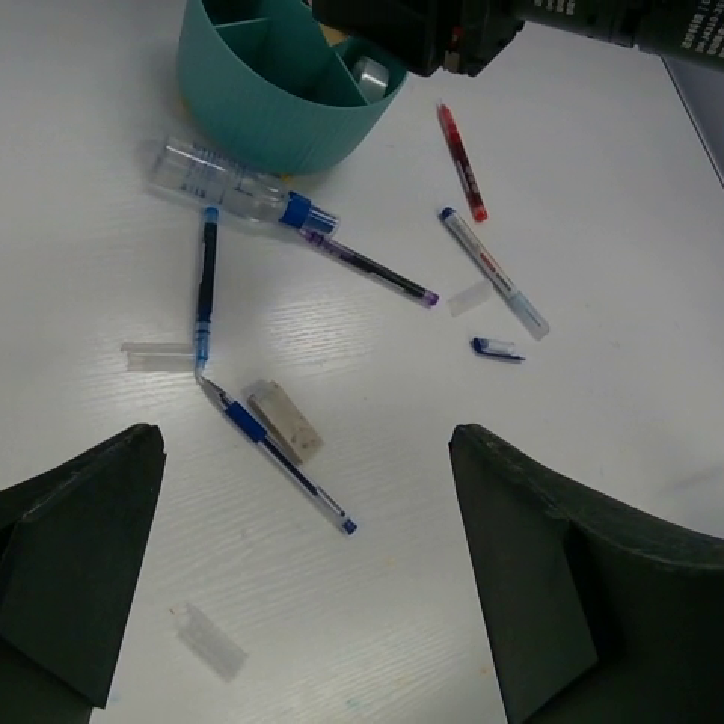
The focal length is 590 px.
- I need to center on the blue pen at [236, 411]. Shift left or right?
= left
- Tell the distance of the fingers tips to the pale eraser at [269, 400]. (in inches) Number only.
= 8.9
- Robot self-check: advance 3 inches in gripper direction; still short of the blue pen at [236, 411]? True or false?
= true
